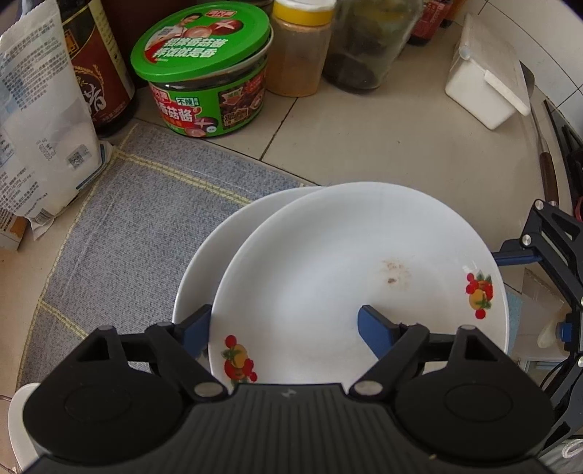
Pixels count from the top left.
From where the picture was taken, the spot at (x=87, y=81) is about 131 millimetres away.
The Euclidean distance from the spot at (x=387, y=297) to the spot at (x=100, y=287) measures 199 millimetres.
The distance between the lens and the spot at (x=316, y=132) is 218 millimetres.
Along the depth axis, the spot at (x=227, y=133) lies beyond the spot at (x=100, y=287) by 44 millimetres.
